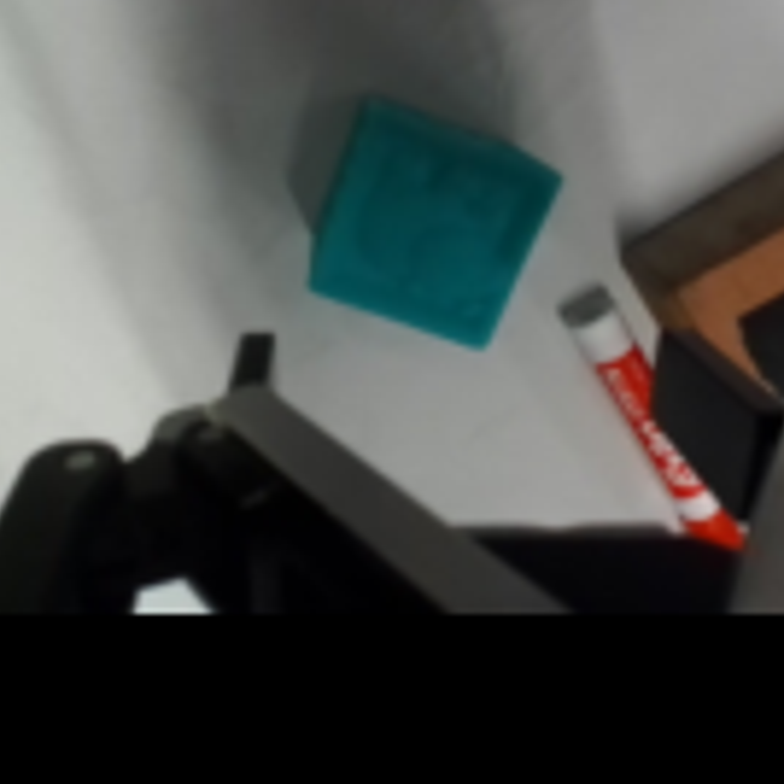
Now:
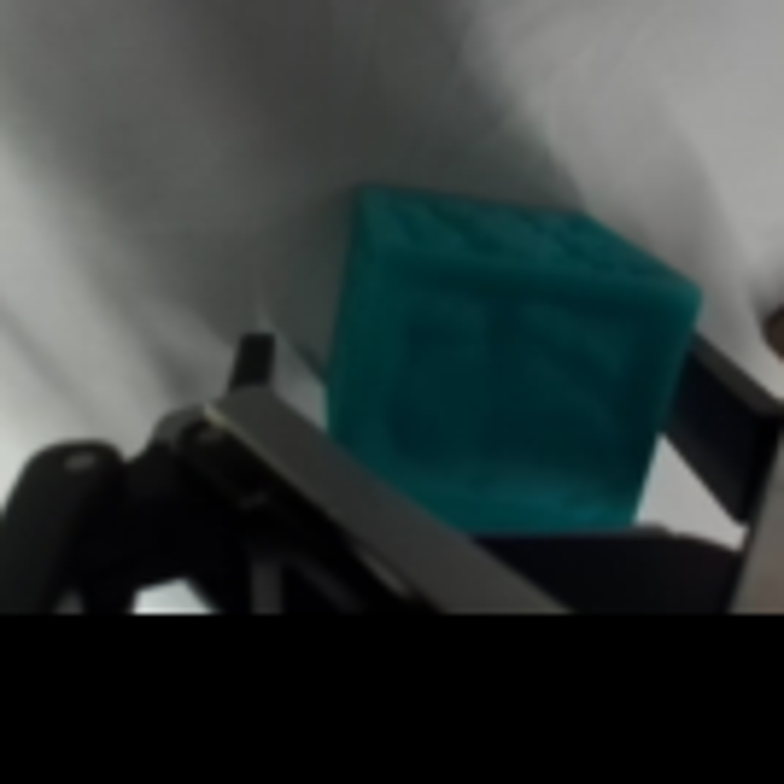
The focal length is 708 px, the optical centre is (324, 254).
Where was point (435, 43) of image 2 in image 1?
[435, 6]
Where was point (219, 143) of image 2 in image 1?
[276, 45]
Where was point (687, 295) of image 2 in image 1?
[552, 180]
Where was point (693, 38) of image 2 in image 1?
[605, 37]
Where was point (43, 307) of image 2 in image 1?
[130, 137]
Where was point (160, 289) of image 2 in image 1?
[214, 141]
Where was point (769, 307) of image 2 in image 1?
[627, 236]
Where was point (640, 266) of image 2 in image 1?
[531, 162]
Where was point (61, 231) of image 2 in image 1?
[155, 85]
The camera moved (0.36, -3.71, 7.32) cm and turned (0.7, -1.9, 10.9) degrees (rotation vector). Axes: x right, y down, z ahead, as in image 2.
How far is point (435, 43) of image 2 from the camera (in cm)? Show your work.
Match in image 1: (435, 6)
Lens distortion: small
Corrected for the turn = (435, 6) rotated by (-0.7, 1.9, -10.9) degrees = (410, -4)
Shift in y = -4 - 43 = -47 px
Pixels from centre = -4 - 254 = -258 px
Depth = (focal length * move down - pixels from centre * move ahead) / shift = (708 * (-3.71) - (-258) * 7.32) / (-47) = (-2626.68 - (-1888.56)) / (-47) = -738.12 / (-47) = 15.7 cm
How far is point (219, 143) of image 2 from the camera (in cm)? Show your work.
Match in image 1: (276, 45)
Lens distortion: small
Corrected for the turn = (276, 45) rotated by (-0.7, 1.9, -10.9) degrees = (262, 65)
Shift in y = 65 - 143 = -78 px
Pixels from centre = 65 - 254 = -189 px
Depth = (focal length * move down - pixels from centre * move ahead) / shift = (708 * (-3.71) - (-189) * 7.32) / (-78) = (-2626.68 - (-1383.48)) / (-78) = -1243.2 / (-78) = 15.9 cm
